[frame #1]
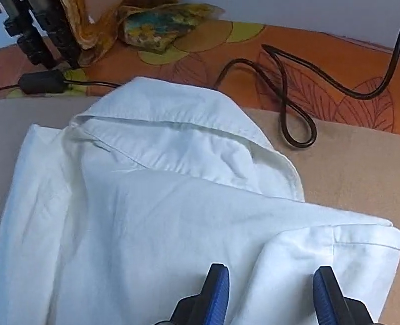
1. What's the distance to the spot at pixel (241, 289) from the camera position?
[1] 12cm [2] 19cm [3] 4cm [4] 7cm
1
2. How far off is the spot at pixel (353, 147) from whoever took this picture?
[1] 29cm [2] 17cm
2
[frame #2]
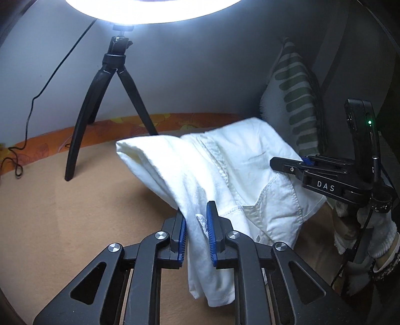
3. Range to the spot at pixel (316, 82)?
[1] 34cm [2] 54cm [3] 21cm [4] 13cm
2
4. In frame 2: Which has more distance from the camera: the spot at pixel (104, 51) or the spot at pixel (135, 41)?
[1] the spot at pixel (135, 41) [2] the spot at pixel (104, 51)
1
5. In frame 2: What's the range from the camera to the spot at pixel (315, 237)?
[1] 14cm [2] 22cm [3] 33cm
2
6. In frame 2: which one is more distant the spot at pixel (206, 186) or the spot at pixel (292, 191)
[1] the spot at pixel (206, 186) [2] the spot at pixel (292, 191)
2
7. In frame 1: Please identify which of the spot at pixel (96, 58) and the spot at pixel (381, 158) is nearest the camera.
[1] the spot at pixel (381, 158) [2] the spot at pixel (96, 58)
1
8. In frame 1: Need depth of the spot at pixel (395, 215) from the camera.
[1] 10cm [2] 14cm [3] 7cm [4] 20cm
2
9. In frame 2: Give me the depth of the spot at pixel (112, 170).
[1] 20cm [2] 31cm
1
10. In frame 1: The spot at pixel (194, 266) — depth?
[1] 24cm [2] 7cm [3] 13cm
3
